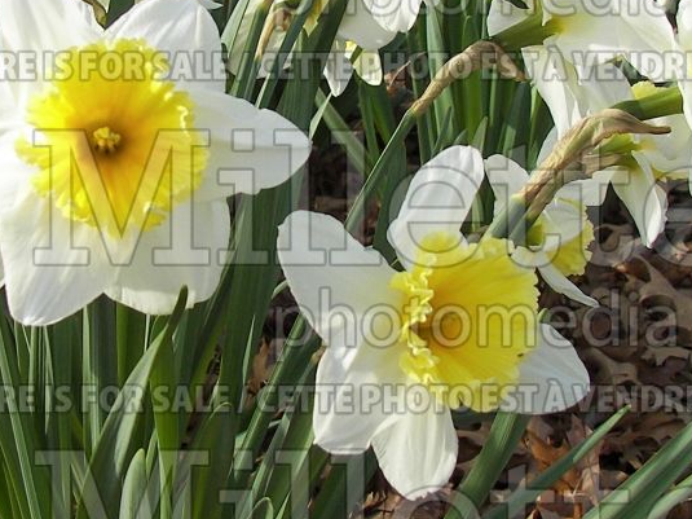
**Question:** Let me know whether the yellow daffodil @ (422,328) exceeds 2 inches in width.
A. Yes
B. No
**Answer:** A

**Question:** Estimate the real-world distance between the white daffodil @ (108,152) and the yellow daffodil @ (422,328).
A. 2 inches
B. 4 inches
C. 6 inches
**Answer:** B

